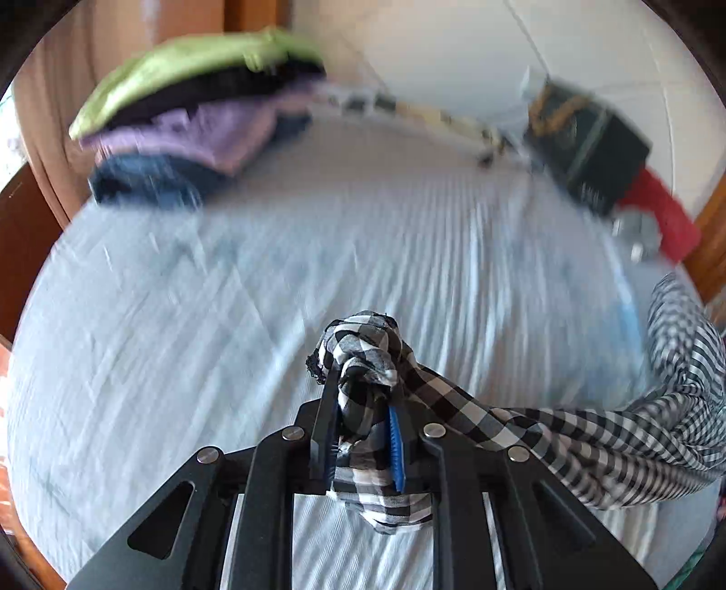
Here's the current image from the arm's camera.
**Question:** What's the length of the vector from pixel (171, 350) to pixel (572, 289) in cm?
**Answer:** about 51.7cm

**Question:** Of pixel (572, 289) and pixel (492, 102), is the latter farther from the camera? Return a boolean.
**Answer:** true

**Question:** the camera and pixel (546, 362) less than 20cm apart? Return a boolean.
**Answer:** false

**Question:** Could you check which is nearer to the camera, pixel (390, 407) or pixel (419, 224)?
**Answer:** pixel (390, 407)

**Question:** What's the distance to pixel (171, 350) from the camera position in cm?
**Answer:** about 21.5cm

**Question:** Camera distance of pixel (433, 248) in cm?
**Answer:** about 32.9cm

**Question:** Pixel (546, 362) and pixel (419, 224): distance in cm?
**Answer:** about 23.2cm

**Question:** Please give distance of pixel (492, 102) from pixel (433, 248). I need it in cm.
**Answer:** about 53.6cm

